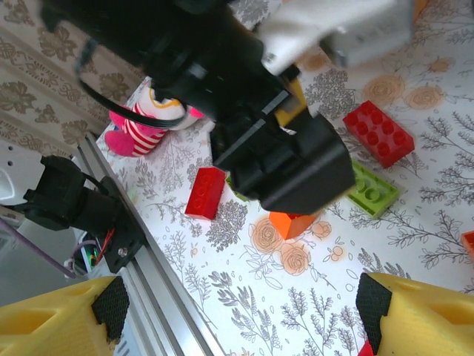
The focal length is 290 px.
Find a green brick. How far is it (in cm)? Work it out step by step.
Location: (372, 194)
Edges: (357, 206), (377, 175)
Span in pixels = sqrt((377 - 357)**2 + (206 - 175)**2) = 37 px
Physical span ~ 3.2 cm
Depth = focal length * physical span / span in pixels = 290 * 3.2 / 37 = 25.1 cm
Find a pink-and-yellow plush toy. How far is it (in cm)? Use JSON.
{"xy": [132, 140], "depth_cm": 45.5}
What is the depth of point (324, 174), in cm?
16.1
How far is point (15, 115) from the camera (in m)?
0.60
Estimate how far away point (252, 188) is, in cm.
16.8
